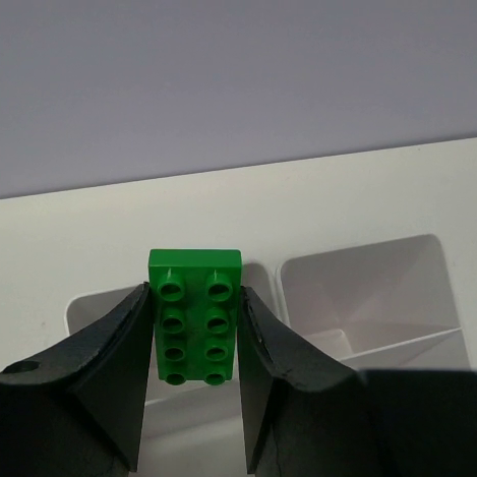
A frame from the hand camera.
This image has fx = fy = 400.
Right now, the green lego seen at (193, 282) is 0.7 inches from the gripper tips.
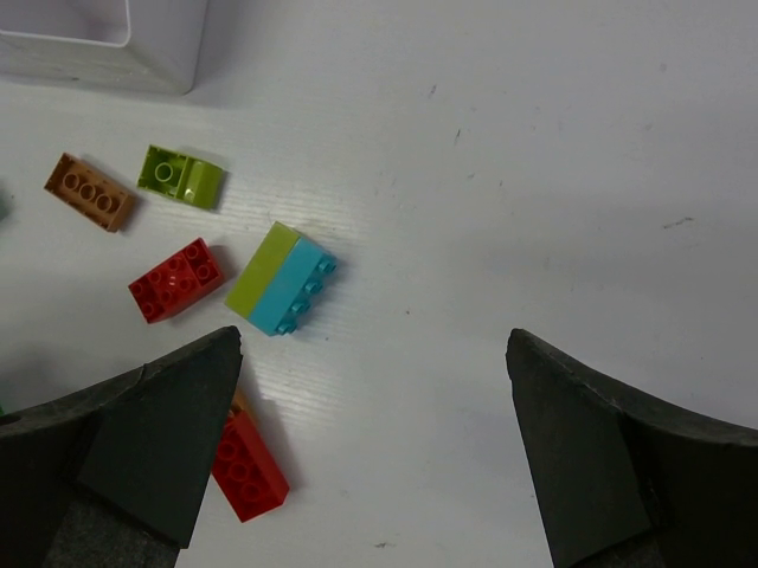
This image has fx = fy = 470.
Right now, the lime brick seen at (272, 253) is 6.5 inches from the gripper tips.
